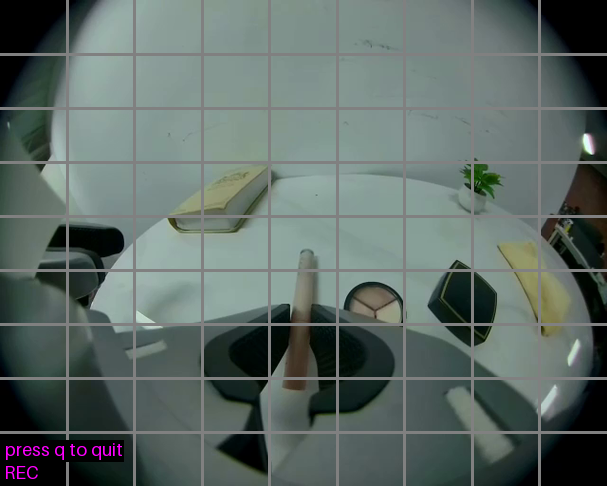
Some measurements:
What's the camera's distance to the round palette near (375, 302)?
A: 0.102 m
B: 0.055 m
A: 0.102 m
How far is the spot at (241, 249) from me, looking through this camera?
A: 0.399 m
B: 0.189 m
B: 0.189 m
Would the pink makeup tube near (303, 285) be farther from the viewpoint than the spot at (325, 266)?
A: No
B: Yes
A: No
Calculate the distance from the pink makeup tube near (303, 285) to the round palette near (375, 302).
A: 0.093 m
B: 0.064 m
B: 0.064 m
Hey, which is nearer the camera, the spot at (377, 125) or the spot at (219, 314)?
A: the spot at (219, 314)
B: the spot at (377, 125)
A: the spot at (219, 314)
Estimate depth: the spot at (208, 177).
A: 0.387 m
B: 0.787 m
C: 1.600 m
A: 0.387 m
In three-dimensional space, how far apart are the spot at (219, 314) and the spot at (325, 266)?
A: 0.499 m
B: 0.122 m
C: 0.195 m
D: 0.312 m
B: 0.122 m
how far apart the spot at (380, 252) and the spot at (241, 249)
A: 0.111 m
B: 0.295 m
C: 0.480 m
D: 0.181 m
D: 0.181 m
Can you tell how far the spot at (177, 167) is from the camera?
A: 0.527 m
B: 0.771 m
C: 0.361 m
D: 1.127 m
C: 0.361 m
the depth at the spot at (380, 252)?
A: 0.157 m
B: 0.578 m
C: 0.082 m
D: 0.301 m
A: 0.157 m
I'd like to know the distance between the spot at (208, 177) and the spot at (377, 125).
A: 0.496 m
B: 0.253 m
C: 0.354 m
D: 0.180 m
A: 0.496 m
